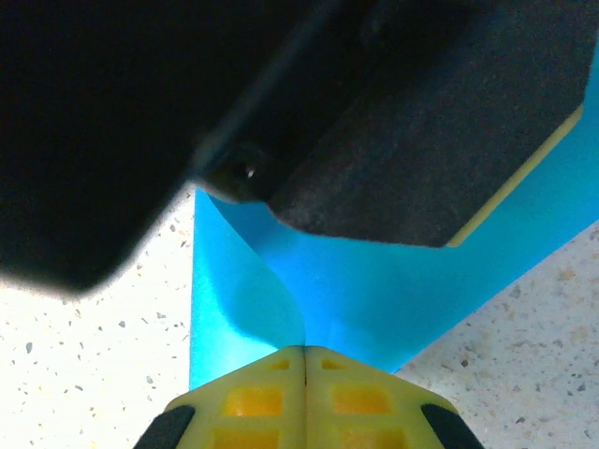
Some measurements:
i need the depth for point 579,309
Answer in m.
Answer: 0.100
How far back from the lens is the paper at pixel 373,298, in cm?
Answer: 11.0
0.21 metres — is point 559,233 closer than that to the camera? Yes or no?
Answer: yes
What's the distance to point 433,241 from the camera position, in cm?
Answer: 6.8
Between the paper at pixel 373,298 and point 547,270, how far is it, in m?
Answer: 0.049
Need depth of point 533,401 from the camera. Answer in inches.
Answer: 4.1
